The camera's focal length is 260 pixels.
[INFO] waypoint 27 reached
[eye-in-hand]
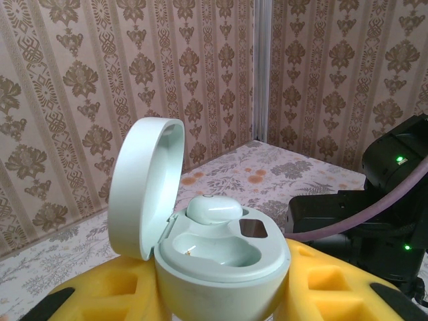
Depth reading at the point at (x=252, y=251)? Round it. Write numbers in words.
Seven centimetres

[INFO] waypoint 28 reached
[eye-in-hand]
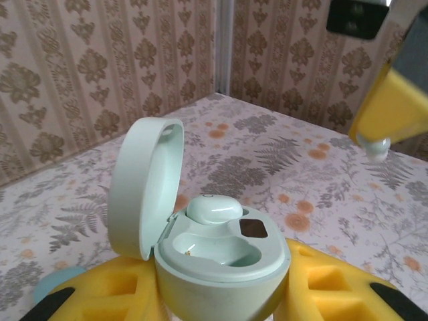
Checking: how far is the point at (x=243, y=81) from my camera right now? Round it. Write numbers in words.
Eighty-six centimetres

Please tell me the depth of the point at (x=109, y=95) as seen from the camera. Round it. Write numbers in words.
Sixty-one centimetres

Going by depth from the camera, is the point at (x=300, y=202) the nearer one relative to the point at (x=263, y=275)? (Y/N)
N

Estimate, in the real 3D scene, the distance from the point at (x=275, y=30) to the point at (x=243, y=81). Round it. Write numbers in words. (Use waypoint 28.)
Nineteen centimetres

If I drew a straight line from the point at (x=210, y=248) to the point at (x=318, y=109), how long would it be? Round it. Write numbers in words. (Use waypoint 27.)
Eighty-one centimetres

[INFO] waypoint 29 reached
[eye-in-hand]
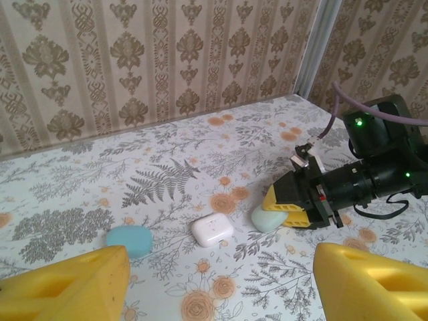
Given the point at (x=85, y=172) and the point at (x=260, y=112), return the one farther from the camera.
The point at (x=260, y=112)

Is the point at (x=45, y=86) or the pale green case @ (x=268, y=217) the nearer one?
The pale green case @ (x=268, y=217)

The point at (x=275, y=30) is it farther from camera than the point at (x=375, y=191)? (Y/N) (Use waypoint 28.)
Y

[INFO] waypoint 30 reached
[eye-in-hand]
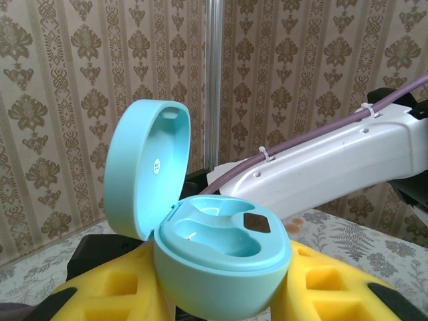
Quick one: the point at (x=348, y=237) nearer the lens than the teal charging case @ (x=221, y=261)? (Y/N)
N

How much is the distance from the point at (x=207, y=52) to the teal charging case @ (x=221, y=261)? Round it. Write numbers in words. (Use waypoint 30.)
Ninety-one centimetres

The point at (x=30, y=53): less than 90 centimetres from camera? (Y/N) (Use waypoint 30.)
Y

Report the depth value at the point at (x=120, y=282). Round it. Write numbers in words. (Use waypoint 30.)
Seven centimetres

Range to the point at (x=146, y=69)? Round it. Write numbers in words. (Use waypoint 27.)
Sixty-two centimetres

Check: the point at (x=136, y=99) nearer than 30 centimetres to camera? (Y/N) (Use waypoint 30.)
N

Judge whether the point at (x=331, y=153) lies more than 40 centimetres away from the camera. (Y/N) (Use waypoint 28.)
Y

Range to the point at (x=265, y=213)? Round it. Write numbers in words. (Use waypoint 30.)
Nine centimetres

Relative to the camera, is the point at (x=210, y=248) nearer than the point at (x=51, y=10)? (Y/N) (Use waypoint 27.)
Y

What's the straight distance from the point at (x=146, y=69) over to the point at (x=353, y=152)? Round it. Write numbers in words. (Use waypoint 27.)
Sixty-two centimetres

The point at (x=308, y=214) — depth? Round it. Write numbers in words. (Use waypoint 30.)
Seventy-three centimetres

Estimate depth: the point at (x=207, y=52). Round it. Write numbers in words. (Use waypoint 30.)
Eighty-eight centimetres

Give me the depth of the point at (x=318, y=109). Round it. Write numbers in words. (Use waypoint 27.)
Eighty centimetres

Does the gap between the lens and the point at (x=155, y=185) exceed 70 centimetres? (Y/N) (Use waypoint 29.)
N

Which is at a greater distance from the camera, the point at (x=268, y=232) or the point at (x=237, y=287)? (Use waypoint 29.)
The point at (x=268, y=232)

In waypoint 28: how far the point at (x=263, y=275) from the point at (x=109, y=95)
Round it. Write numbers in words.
Sixty-four centimetres

